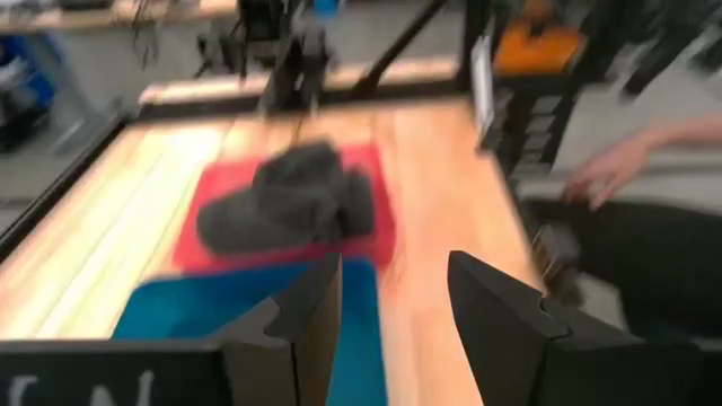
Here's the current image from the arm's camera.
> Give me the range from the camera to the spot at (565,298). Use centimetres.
37.6 centimetres or so.
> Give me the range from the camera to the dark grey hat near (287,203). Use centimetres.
42.9 centimetres or so.
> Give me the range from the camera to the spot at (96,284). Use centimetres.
48.2 centimetres or so.
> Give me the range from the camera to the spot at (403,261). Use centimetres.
47.4 centimetres or so.
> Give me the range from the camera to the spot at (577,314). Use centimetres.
6.8 centimetres or so.
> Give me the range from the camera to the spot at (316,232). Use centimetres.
40.3 centimetres or so.
